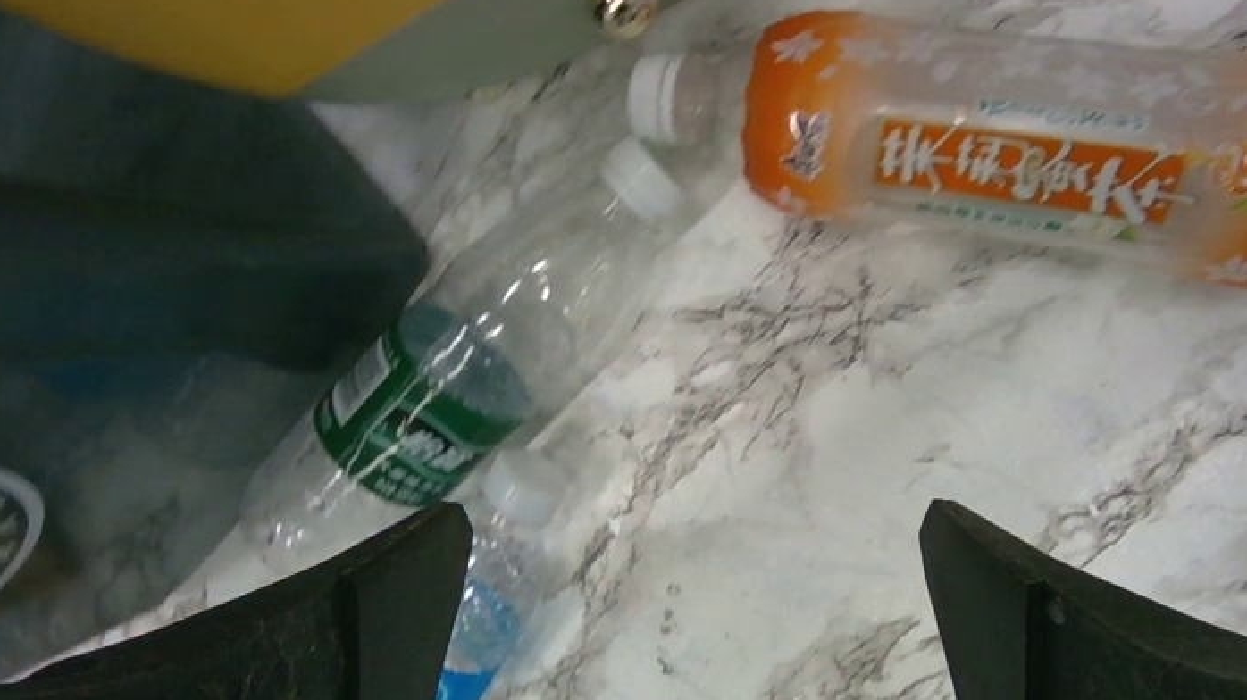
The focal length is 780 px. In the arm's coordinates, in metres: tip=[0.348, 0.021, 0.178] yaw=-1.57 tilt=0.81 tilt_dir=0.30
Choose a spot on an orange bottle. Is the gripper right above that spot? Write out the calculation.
Orange bottle: pixel (1071, 150)
Going straight down, the gripper lands at: (830, 425)
Error right in the image ≈ 0.077 m
Error up in the image ≈ 0.085 m
Image right, in the arm's axes = (cos(yaw), sin(yaw)) = (cos(-1.57), sin(-1.57)) = (0.001, -1.000)
Image up, in the arm's axes = (-sin(yaw), cos(yaw)) = (1.000, 0.001)
Move = error right × image right + error up × image up = 0.077 × (0.001, -1.000) + 0.085 × (1.000, 0.001) = (0.085, -0.077) m
New position = tip + move = (0.348, 0.021) + (0.085, -0.077) = (0.433, -0.056) m
Distance to move = √(0.085² + (-0.077)²) = 0.115 m
Lined up (within 0.02 m)? 0.115 ≥ 0.02, so no
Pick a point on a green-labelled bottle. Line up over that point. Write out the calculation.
Green-labelled bottle: pixel (445, 400)
Going straight down, the gripper lands at: (830, 425)
Error right in the image ≈ -0.130 m
Error up in the image ≈ 0.013 m
Image right, in the arm's axes = (cos(yaw), sin(yaw)) = (cos(-1.57), sin(-1.57)) = (0.001, -1.000)
Image up, in the arm's axes = (-sin(yaw), cos(yaw)) = (1.000, 0.001)
Move = error right × image right + error up × image up = -0.130 × (0.001, -1.000) + 0.013 × (1.000, 0.001) = (0.013, 0.130) m
New position = tip + move = (0.348, 0.021) + (0.013, 0.130) = (0.361, 0.151) m
Distance to move = √(0.013² + 0.130²) = 0.131 m
Lined up before moving (within 0.02 m)? 0.131 ≥ 0.02, so no
